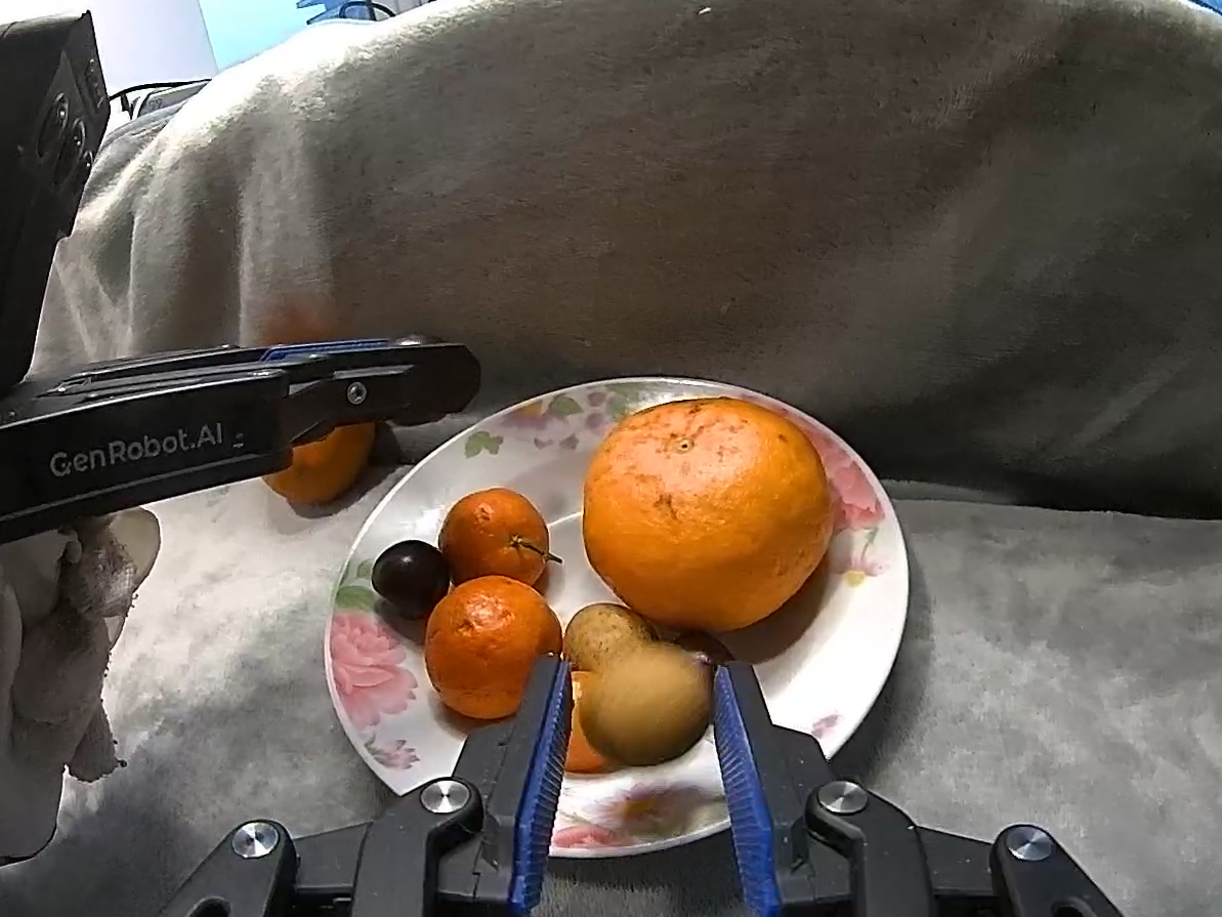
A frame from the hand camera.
Prompt: Would lifting the floral plate @ (827, 650) straight up in the picture leave it on the left side of the image? Format: JSON
Response: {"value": "no"}

Prompt: Turning the photo upside down by flipping it top to bottom, on which side would the floral plate @ (827, 650) appear, right or left? Format: JSON
Response: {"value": "right"}

